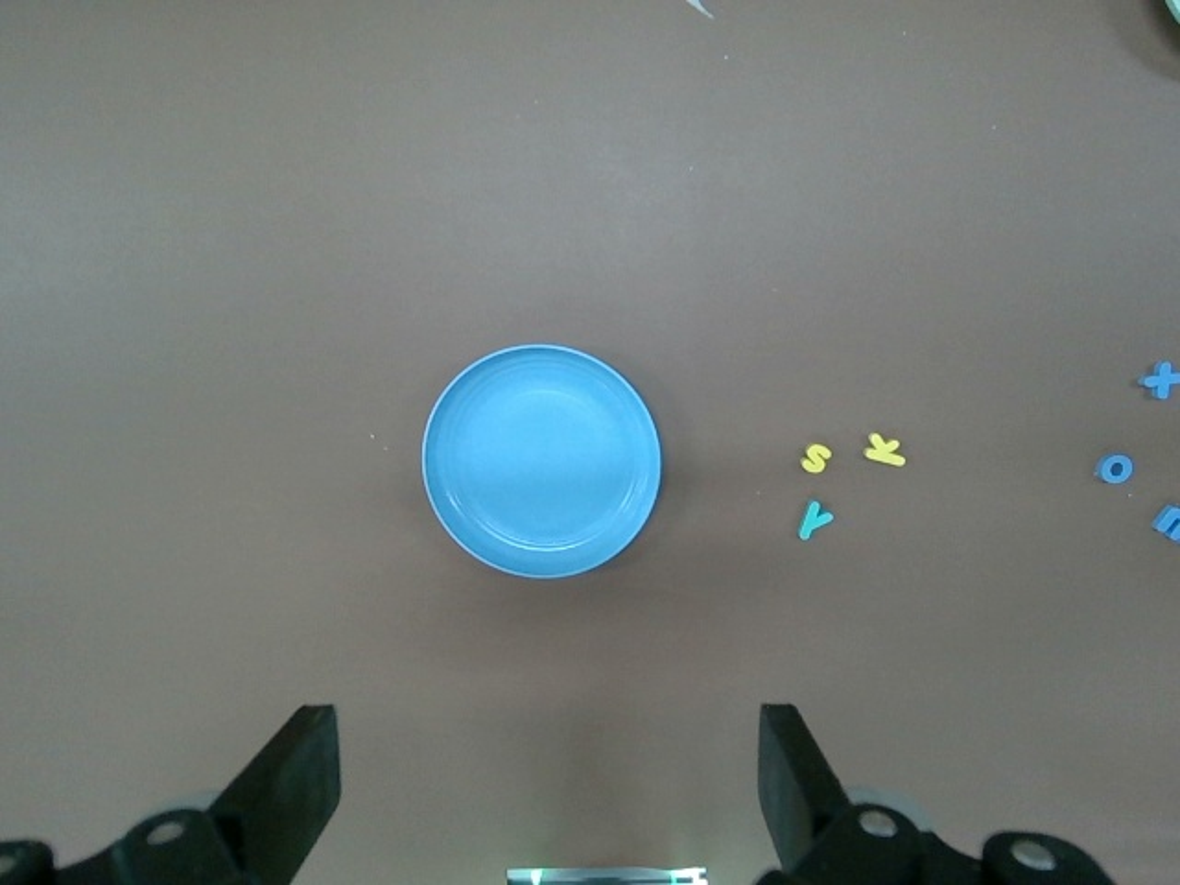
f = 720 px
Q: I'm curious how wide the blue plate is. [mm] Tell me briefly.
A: 200 millimeters, roughly.
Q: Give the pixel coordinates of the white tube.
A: I can't answer that: there isn't a white tube in the photo.
